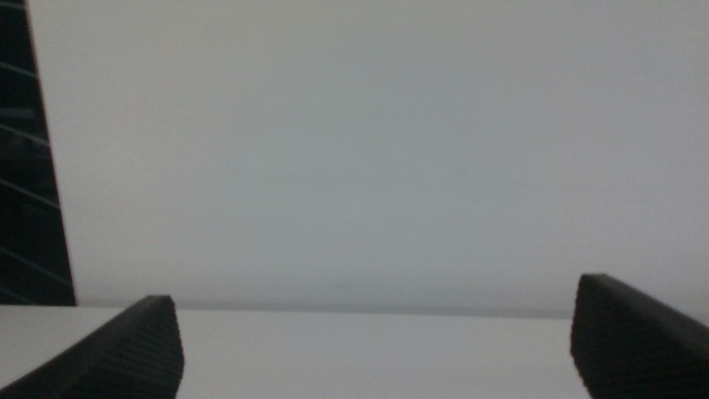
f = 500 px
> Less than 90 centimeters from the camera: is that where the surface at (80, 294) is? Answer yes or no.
yes
